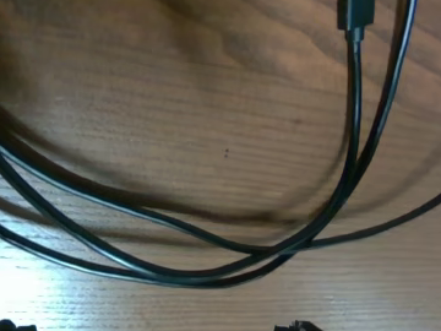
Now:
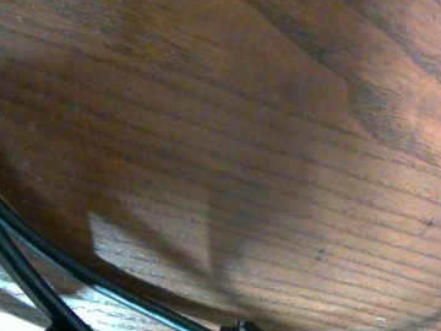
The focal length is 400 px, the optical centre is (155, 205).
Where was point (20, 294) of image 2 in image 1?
[30, 208]
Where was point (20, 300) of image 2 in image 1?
[31, 211]
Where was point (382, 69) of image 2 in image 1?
[242, 21]
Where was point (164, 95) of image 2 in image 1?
[101, 60]
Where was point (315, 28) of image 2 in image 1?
[191, 2]
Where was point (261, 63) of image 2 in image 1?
[160, 30]
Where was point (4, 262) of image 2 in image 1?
[18, 186]
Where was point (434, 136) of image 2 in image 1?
[287, 61]
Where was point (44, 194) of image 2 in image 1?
[35, 138]
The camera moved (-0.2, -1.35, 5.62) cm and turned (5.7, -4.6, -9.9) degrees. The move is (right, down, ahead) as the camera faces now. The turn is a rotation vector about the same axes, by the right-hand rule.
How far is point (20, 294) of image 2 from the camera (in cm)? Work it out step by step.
In image 1: (30, 208)
Lens distortion: small
Without the rotation = (30, 208) rotated by (-5.7, 4.6, 9.9) degrees = (62, 229)
Disparity in y = 229 − 294 = -65 px
Pixels from centre = 229 − 205 = 24 px
Depth = (focal length × move down − pixels from centre × move ahead) ÷ disparity = (400 × (-1.35) − 24 × 5.62) ÷ (-65) = (-540 − 134.88) ÷ (-65) = -674.88 ÷ (-65) = 10.4 cm
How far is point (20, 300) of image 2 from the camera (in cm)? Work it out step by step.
In image 1: (31, 211)
Lens distortion: small
Without the rotation = (31, 211) rotated by (-5.7, 4.6, 9.9) degrees = (62, 232)
Disparity in y = 232 − 300 = -68 px
Pixels from centre = 232 − 205 = 27 px
Depth = (focal length × move down − pixels from centre × move ahead) ÷ disparity = (400 × (-1.35) − 27 × 5.62) ÷ (-68) = (-540 − 151.74) ÷ (-68) = -691.74 ÷ (-68) = 10.2 cm
